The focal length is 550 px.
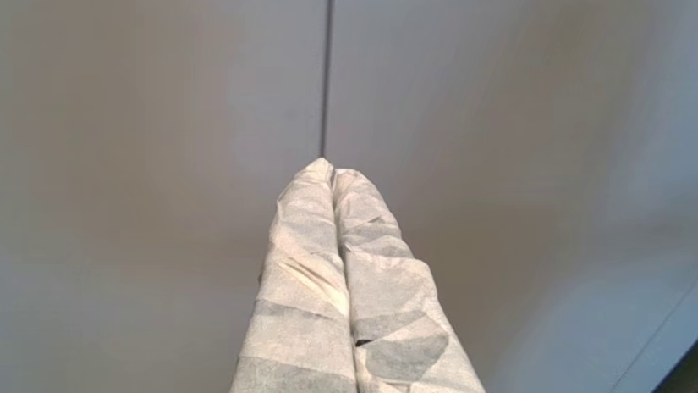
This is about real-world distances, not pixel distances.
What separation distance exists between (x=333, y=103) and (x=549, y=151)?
213 mm

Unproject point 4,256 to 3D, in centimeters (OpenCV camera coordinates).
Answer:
(-35.8, 6.2, 53.6)

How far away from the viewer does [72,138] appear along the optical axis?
0.459 metres

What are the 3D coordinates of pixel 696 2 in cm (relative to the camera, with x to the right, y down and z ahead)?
(26.2, -14.8, 46.4)

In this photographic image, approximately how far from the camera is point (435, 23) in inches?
17.19

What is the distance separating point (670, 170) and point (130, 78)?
0.513 metres

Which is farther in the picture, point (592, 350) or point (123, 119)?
point (592, 350)

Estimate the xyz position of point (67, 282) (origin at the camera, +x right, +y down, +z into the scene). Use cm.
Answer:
(-31.1, 9.4, 57.5)

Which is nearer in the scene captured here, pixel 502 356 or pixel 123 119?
pixel 123 119

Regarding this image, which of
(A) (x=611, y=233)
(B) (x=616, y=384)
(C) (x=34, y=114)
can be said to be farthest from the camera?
(B) (x=616, y=384)

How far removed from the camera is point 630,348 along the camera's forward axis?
80.0 cm

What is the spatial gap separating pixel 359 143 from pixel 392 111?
4.2 centimetres

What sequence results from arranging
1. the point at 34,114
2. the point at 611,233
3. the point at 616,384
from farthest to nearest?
the point at 616,384 → the point at 611,233 → the point at 34,114

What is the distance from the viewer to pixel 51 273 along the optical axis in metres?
0.562

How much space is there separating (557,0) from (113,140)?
374 mm

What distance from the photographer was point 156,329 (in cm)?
65.2

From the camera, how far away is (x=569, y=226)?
24.40 inches

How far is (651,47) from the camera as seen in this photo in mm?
483

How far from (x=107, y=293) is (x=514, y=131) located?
455 mm

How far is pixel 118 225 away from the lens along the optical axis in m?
0.531

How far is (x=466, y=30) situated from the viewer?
0.445 m

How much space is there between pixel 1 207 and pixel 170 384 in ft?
1.167
